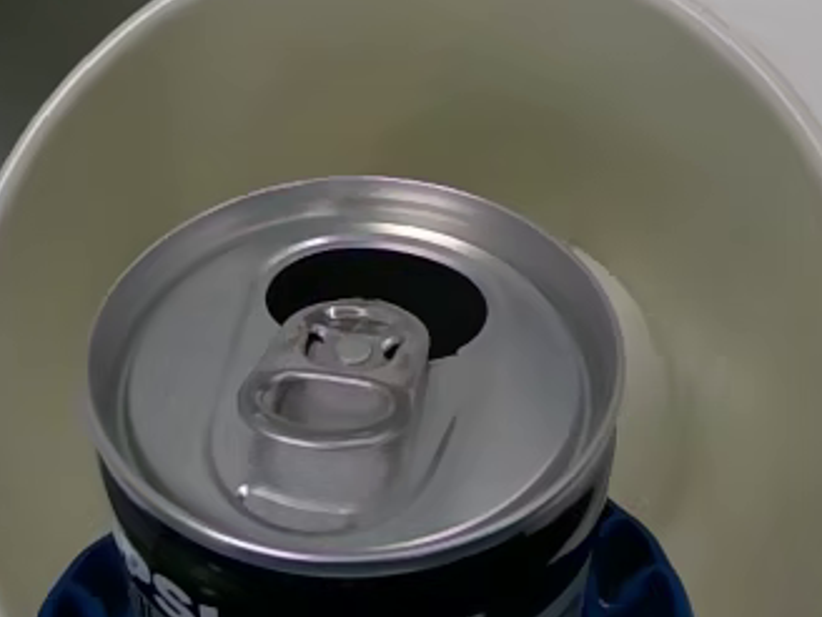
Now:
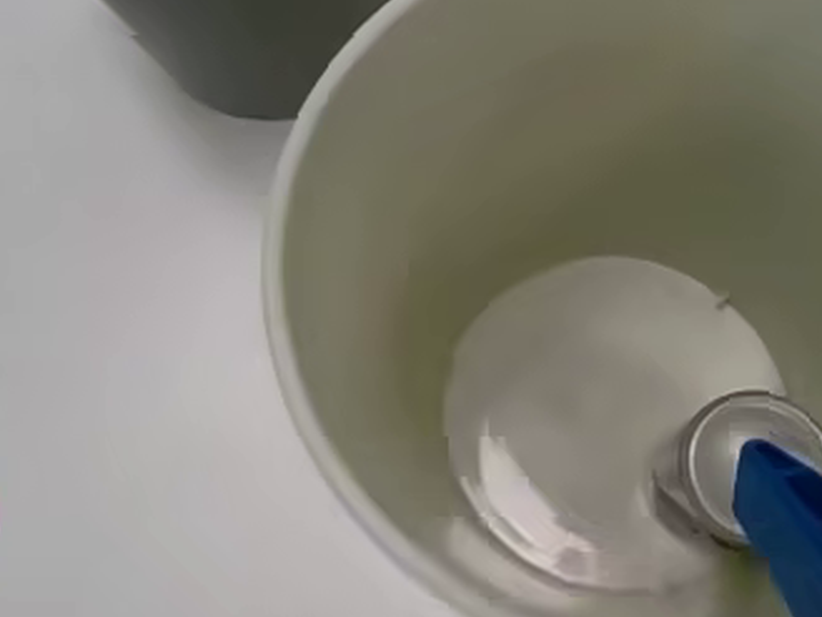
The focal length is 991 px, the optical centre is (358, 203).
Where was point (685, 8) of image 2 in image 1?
[365, 25]
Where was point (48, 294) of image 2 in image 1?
out of view
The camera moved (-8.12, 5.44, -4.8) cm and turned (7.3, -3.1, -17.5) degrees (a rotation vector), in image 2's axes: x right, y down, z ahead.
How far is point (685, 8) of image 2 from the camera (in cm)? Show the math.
Match in image 1: (365, 25)
Lens distortion: small
Corrected for the turn = (365, 25) rotated by (-7.3, 3.1, 17.5) degrees = (451, 169)
Parallax in x = 451 - 685 = -234 px
Pixels from centre = 451 - 358 = 93 px
Depth = (focal length * move right - pixels from centre * move ahead) / parallax = (991 * (-8.12) - 93 * (-4.8)) / (-234) = (-8046.92 - (-446.4)) / (-234) = -7600.52 / (-234) = 32.5 cm
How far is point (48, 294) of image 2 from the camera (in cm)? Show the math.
Match in image 1: out of view, so can't triangulate
Estimated depth ≈ 52.8 cm
